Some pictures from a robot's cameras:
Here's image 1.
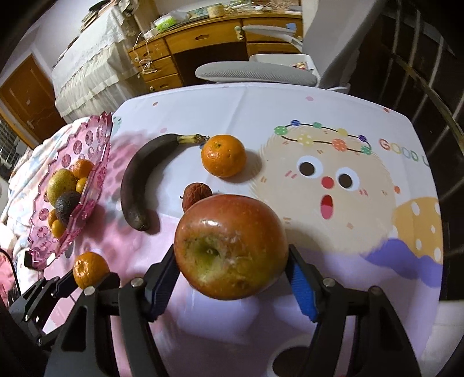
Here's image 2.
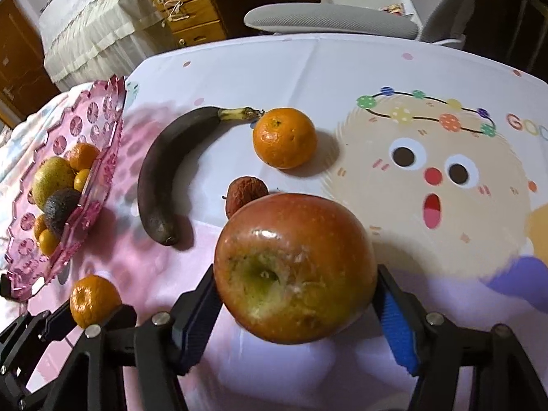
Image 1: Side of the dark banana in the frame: left.
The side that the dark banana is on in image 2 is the left.
